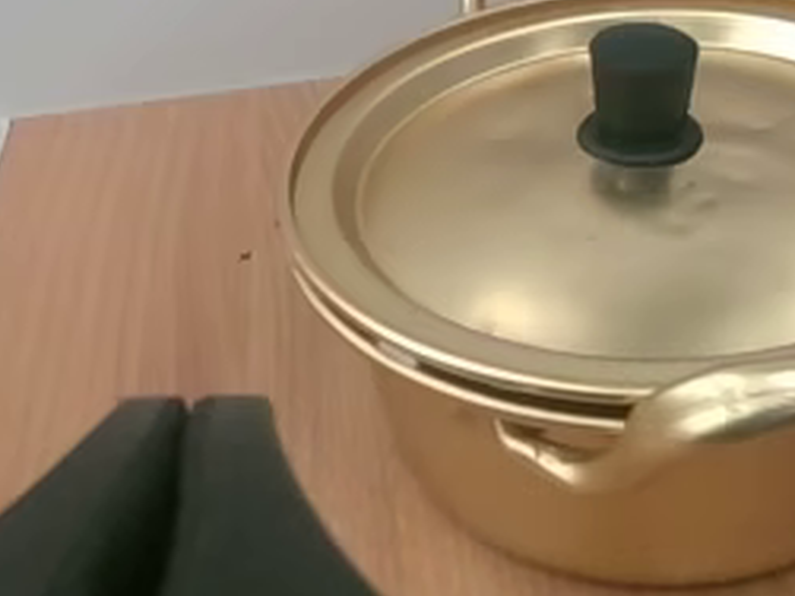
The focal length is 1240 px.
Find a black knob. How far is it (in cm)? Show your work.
Location: (644, 99)
Edges: (638, 23), (638, 166)
Size in pixels = 166 − 23 = 143 px
Physical size ≈ 3.3 cm
Distance = focal length × physical size / size in pixels = 1240 × 3.3 / 143 = 28.6 cm
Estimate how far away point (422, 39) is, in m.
0.341
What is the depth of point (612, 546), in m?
0.254
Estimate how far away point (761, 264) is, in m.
0.249
